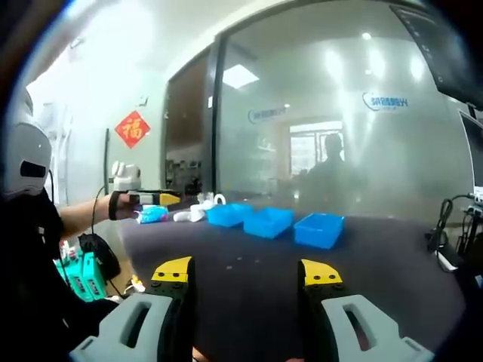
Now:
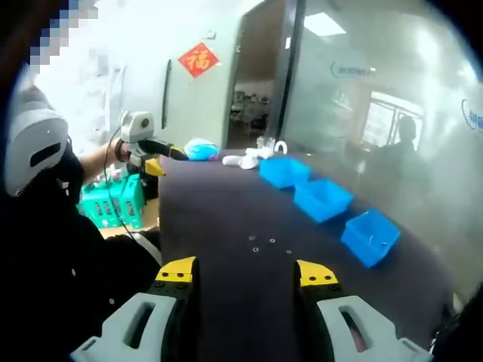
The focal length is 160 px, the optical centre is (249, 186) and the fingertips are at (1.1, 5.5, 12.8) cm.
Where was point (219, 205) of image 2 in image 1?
[184, 248]
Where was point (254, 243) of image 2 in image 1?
[226, 264]
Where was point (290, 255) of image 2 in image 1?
[258, 263]
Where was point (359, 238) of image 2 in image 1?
[311, 231]
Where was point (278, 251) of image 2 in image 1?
[248, 263]
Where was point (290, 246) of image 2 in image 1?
[256, 257]
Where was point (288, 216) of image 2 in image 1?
[245, 242]
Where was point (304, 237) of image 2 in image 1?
[264, 249]
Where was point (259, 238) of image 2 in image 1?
[227, 260]
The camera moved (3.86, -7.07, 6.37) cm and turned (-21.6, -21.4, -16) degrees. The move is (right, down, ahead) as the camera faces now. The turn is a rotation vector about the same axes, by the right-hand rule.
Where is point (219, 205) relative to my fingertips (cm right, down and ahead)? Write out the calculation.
Match in image 1: (184, 248)
Lens distortion: too large to triangulate
Depth ≈ 38.1 cm
Right of the camera ≈ -7.4 cm
Down from the camera ≈ 4.7 cm
From the fingertips = (right, down, depth) - fingertips = (-7.4, 4.7, 38.1) - (1.1, 5.5, 12.8) = (-8.5, -0.8, 25.3) cm
Would the fingertips close on that exact spot? no
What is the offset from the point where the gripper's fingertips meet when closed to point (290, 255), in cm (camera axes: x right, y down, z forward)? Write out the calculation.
Match in image 1: (258, 263)
Lens distortion: small
With the camera's turn undone = (258, 263) rotated by (21.6, 21.4, 16) degrees = (304, 208)
Parallax in y = 208 - 255 = -47 px
Pixels from centre = 208 - 186 = 22 px
Depth = (focal length × move down - pixels from centre × move ahead) / parallax = (160 × (-7.07) - 22 × 6.37) / (-47) = (-1131.2 - 140.14) / (-47) = -1271.34 / (-47) = 27.0 cm
Right of the camera ≈ 7.4 cm
Down from the camera ≈ 12.8 cm
From the fingertips = (right, down, depth) - fingertips = (7.4, 12.8, 27.0) - (1.1, 5.5, 12.8) = (6.3, 7.3, 14.2) cm
Would the fingertips close on that exact spot? no
